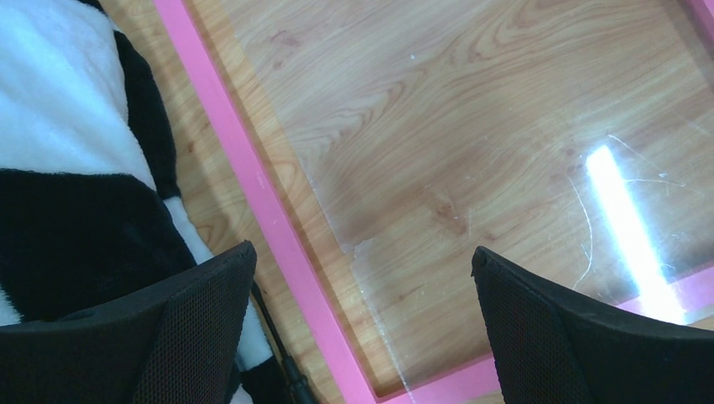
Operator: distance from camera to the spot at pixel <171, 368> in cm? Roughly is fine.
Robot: 9 centimetres
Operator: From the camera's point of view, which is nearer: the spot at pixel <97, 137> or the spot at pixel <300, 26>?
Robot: The spot at pixel <97, 137>
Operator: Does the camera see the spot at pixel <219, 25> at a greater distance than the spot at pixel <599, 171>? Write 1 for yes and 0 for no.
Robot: 1
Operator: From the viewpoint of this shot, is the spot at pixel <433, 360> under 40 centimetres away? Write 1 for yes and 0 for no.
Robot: 1
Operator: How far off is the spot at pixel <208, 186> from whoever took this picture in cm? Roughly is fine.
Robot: 29 centimetres
